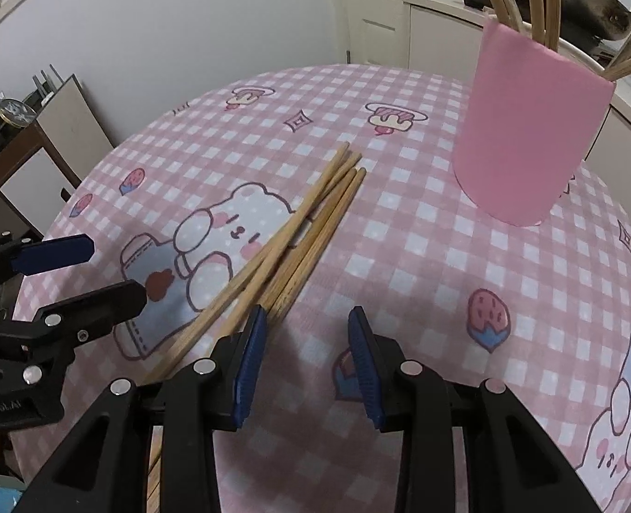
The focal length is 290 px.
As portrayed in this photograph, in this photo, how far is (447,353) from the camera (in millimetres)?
118

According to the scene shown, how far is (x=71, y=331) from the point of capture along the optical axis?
74 mm

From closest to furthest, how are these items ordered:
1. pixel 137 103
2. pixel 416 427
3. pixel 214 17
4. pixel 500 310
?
pixel 416 427, pixel 500 310, pixel 214 17, pixel 137 103

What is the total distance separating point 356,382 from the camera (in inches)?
4.59

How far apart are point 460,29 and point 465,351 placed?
1.527ft

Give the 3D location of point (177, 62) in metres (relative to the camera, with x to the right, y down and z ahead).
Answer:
(-0.669, -0.938, 1.045)

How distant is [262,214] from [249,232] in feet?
0.048

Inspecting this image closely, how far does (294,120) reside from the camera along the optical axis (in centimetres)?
22.3

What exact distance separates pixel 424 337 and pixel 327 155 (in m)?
0.136

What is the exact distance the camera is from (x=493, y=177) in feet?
0.451

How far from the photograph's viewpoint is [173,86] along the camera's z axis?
1.132m

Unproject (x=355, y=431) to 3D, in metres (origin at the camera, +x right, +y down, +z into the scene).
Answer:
(0.018, 0.075, 0.105)

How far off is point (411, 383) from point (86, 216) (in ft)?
0.880

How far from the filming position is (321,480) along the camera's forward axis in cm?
9.4

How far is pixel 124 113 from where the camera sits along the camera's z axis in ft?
3.574

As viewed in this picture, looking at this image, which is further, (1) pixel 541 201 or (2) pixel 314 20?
(2) pixel 314 20

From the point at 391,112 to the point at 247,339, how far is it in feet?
0.702

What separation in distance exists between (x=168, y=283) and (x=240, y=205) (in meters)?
0.066

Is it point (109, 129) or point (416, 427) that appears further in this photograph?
point (109, 129)

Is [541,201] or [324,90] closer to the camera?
[541,201]

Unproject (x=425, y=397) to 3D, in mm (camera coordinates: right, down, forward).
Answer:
(30, 39, 68)

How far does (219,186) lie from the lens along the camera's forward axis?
0.619ft

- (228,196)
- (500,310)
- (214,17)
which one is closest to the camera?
(500,310)
